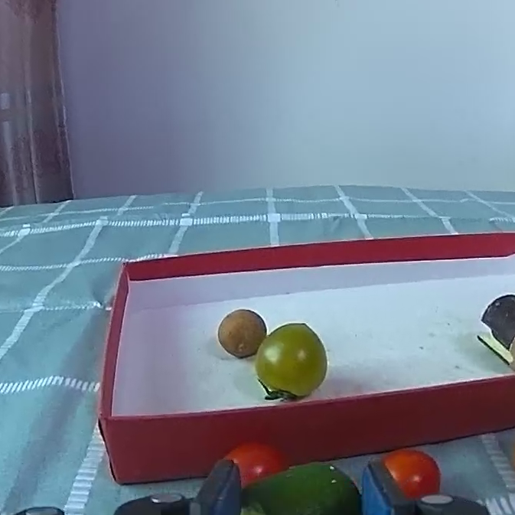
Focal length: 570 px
Up or down in the image: which way must the red box located at column 290, row 444 move to reach the green tomato located at column 290, row 360?
Answer: up
Considering only width, is the green tomato located at column 290, row 360 narrow enough to pass between fingers opened to 8 centimetres?
Answer: yes
